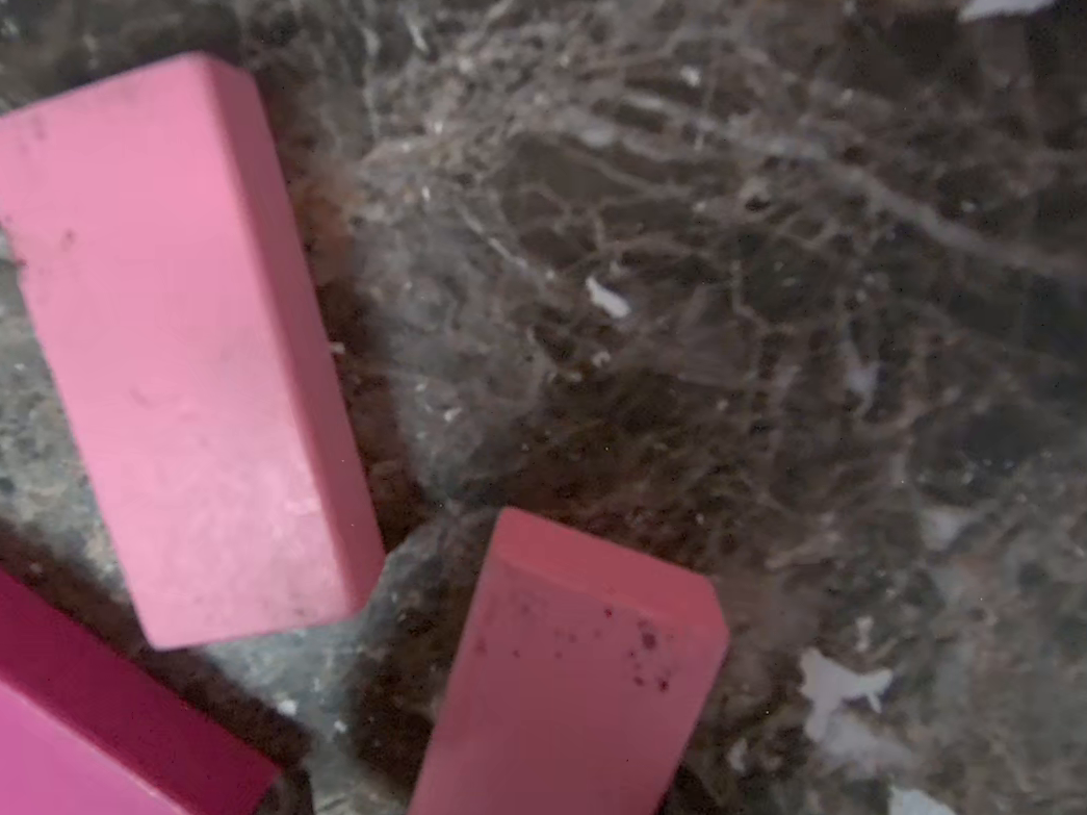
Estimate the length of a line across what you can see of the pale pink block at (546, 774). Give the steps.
Actual span ≈ 2.8 cm
Edges: (433, 735), (655, 813)
Span in the image = √((655 - 433)² + (813 - 735)²) = 235 px
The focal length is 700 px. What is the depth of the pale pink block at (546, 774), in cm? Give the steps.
Depth = focal length · actual span / span in the image = 700 · 2.8 / 235 = 8.3 cm
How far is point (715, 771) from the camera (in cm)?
10.0
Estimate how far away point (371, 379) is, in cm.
9.3
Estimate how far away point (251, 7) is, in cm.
8.4
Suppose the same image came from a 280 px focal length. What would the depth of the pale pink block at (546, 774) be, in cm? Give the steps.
Depth = focal length · actual span / span in the image = 280 · 2.8 / 235 = 3.3 cm
